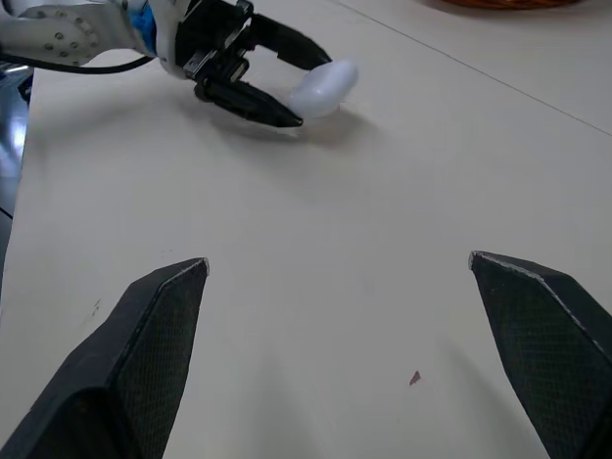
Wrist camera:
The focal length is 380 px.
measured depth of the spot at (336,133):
29.7 cm
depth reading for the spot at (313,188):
25.5 cm
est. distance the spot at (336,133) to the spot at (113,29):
19.9 cm
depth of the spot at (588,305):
6.6 cm
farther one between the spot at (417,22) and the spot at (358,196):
The spot at (417,22)
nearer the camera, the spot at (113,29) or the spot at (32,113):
The spot at (113,29)
